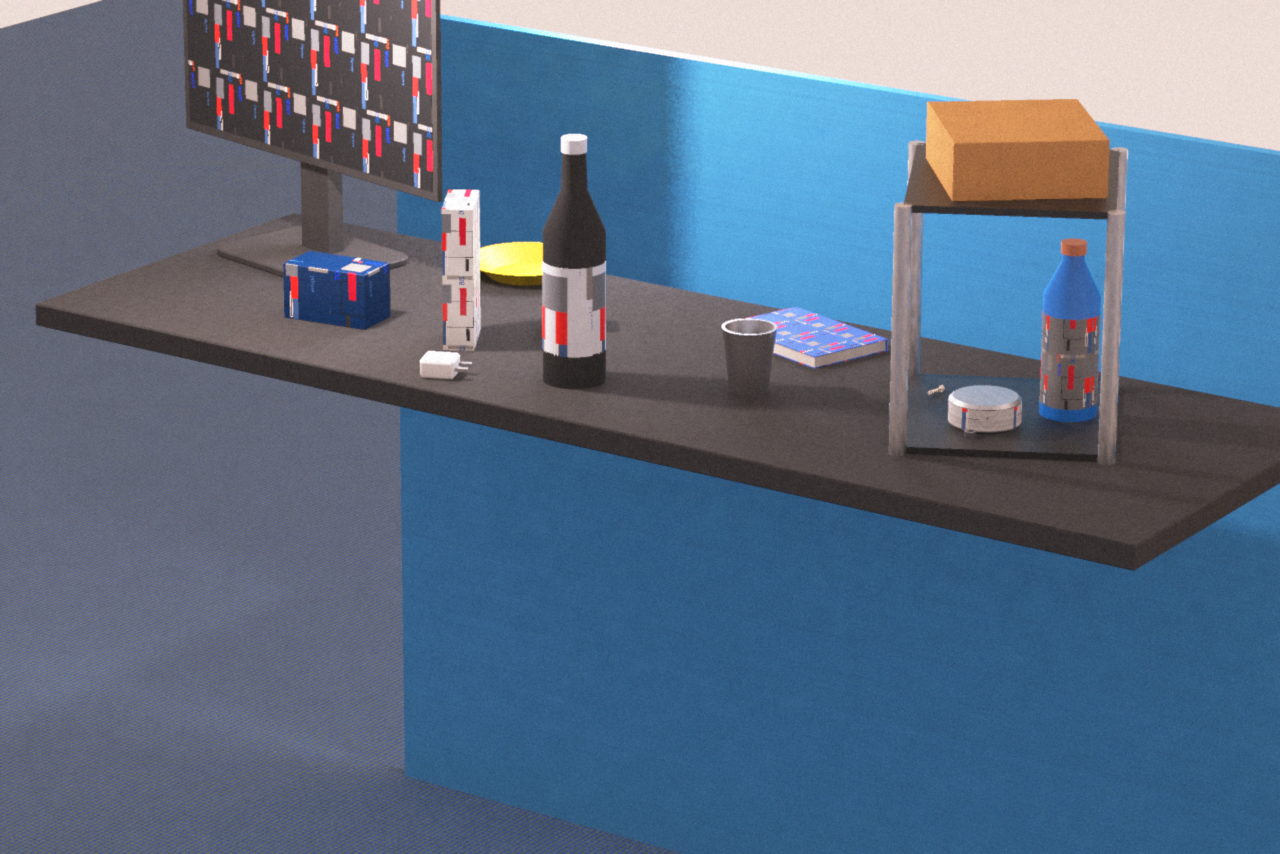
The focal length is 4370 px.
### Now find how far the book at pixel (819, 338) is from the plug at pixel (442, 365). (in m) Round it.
roughly 0.5 m

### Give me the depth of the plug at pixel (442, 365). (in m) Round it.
roughly 5.3 m

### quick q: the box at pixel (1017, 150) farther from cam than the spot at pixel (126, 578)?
nope

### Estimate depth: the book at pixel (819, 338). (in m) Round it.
roughly 5.4 m

